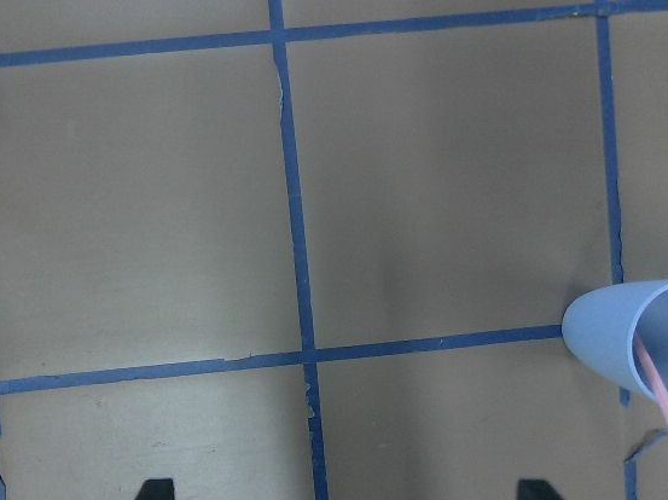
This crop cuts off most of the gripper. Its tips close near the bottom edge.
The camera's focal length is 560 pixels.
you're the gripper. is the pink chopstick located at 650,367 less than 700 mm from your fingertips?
Yes
